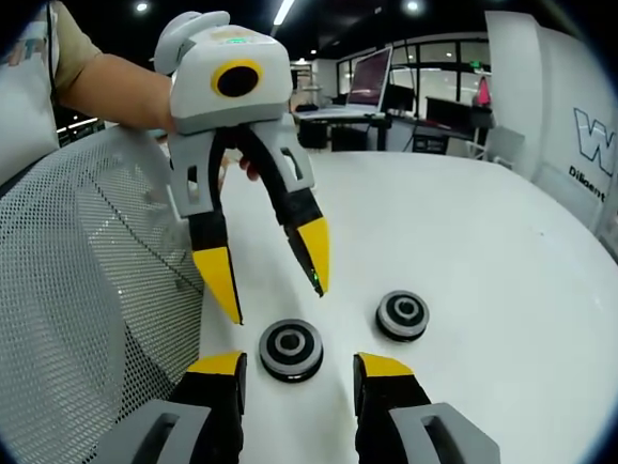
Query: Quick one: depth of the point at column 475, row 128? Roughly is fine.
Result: roughly 138 cm
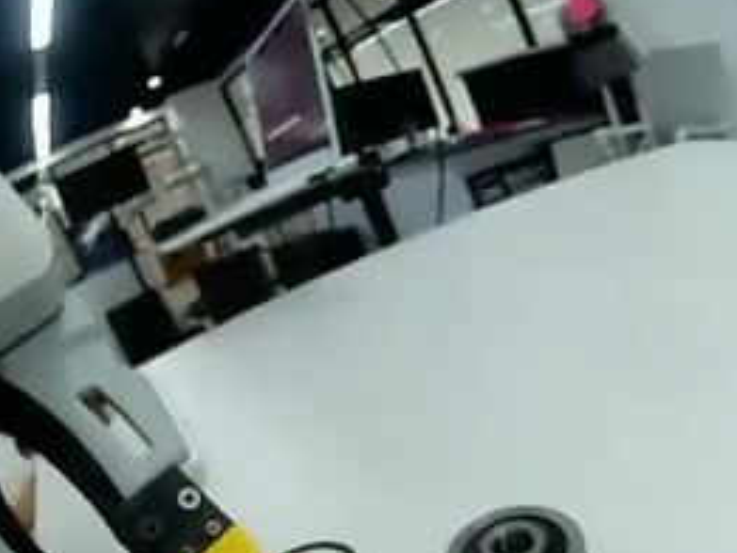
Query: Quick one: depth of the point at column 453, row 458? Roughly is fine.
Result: roughly 24 cm
